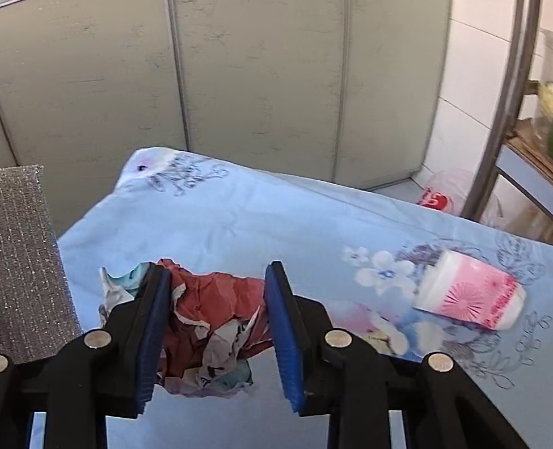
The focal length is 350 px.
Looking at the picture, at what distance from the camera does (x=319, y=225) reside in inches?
12.69

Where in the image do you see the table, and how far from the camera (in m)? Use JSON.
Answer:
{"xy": [273, 229], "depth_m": 0.318}

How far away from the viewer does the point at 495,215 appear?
826 mm

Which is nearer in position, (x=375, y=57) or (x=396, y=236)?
(x=396, y=236)

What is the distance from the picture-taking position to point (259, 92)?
738 millimetres

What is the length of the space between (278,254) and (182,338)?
0.197 m

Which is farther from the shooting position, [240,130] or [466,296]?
[240,130]

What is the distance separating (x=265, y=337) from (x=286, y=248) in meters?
0.190

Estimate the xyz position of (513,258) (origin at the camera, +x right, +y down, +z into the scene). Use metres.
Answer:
(0.223, 0.038, 0.271)

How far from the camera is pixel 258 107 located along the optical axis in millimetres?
762

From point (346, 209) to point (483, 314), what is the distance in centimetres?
16.1

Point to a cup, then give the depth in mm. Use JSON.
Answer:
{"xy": [468, 289], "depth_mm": 236}

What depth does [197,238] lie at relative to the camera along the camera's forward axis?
30.8 centimetres

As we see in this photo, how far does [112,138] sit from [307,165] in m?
0.507

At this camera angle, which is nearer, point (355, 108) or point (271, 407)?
point (271, 407)

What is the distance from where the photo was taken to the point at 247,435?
0.188m

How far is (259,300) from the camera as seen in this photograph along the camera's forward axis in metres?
0.118

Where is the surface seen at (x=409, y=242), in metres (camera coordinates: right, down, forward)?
(0.119, 0.018, 0.297)

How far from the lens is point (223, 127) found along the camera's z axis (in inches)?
29.95
